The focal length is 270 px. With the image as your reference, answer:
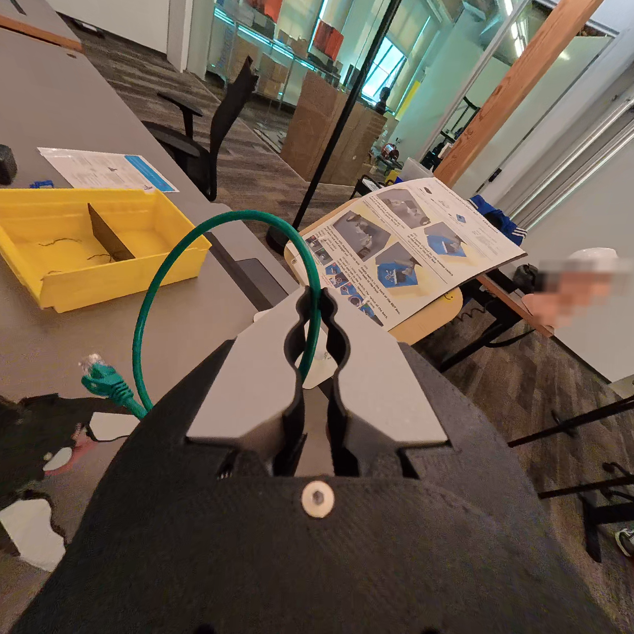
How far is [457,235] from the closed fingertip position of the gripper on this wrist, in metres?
0.506

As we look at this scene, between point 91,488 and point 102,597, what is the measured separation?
1.438 feet

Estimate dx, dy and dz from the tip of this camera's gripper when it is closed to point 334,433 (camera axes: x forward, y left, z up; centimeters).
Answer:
(36.3, -3.5, -24.1)

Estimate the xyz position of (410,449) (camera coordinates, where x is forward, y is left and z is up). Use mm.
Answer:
(62, -22, -31)

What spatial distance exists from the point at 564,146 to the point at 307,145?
297.1 centimetres

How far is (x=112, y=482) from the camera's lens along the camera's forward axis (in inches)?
2.17

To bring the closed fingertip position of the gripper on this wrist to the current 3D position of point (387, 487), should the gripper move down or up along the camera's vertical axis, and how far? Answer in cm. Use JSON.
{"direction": "down", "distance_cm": 4.8}

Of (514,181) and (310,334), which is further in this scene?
(514,181)

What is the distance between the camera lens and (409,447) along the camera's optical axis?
6.3 centimetres

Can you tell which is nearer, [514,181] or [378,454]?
[378,454]

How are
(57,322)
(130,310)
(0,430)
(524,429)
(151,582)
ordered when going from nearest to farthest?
(151,582) → (0,430) → (57,322) → (130,310) → (524,429)

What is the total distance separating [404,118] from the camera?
157.77 inches

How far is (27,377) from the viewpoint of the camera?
0.386 m

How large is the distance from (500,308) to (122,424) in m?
1.680

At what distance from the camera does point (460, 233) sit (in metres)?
0.547

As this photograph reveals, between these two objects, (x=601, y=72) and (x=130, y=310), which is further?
(x=601, y=72)

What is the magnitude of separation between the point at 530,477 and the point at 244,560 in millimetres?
2482

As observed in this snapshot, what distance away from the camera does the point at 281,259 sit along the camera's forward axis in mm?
2089

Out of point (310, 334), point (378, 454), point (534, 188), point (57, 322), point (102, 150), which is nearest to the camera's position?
point (378, 454)

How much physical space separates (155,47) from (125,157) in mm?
4844

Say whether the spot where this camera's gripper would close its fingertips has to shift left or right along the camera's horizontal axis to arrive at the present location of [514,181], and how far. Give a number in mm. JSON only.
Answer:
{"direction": "right", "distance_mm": 2300}

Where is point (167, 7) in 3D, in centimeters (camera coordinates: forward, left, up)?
(367.2, 205.8, 427.8)

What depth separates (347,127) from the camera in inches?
125.35

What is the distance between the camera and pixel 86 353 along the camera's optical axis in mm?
438

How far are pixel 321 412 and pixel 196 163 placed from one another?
1451 millimetres

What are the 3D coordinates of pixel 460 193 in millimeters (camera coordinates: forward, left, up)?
(3375, -1821, 1561)

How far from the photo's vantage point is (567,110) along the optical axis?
2.638m
